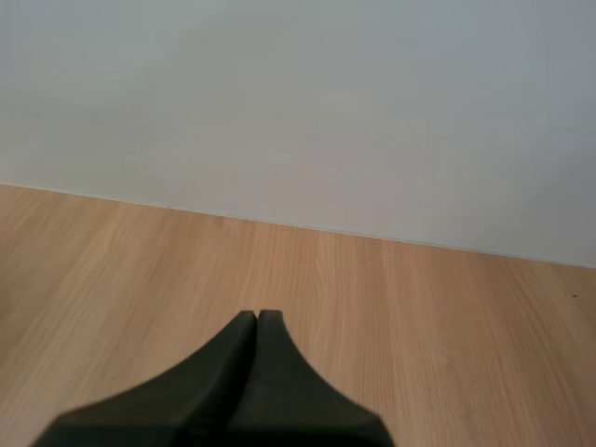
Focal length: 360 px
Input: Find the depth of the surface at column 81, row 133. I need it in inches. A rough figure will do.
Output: 16
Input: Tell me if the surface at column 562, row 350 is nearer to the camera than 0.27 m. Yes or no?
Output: no
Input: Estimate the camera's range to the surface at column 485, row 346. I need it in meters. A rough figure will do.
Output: 0.38
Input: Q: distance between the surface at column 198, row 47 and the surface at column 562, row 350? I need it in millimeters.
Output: 483
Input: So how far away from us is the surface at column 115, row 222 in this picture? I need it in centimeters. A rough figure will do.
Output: 45
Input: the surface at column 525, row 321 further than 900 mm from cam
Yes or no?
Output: no
